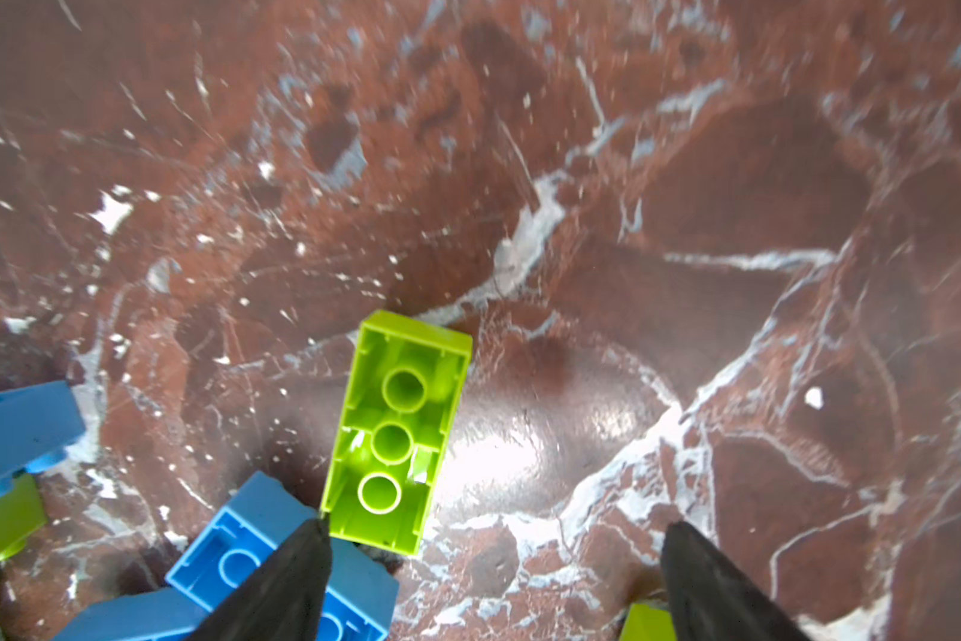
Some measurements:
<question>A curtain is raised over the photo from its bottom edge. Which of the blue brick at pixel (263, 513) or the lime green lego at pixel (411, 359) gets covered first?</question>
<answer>The blue brick.</answer>
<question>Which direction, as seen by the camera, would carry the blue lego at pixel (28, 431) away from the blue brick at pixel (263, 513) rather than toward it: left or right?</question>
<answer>Left.</answer>
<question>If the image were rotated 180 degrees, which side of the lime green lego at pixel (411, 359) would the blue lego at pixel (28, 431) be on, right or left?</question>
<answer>Right.</answer>
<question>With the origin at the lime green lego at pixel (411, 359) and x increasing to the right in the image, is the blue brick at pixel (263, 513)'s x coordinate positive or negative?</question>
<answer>Negative.</answer>
